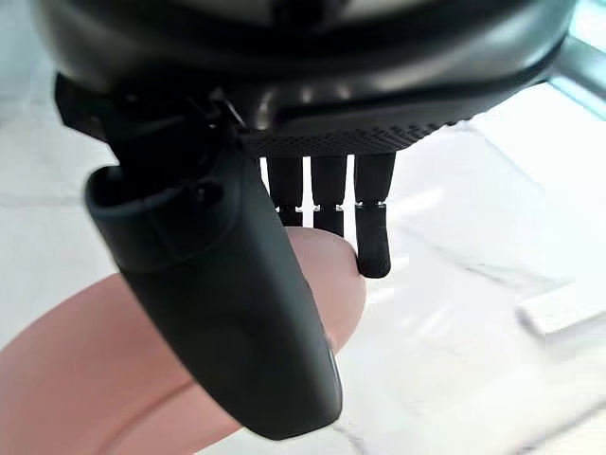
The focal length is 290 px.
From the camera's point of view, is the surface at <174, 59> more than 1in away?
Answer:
Yes.
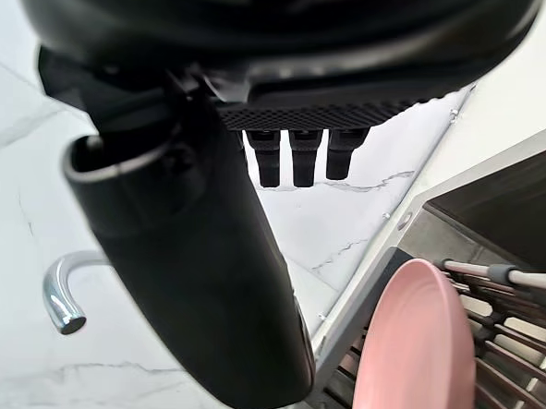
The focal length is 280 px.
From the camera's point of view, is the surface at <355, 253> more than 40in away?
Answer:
No.
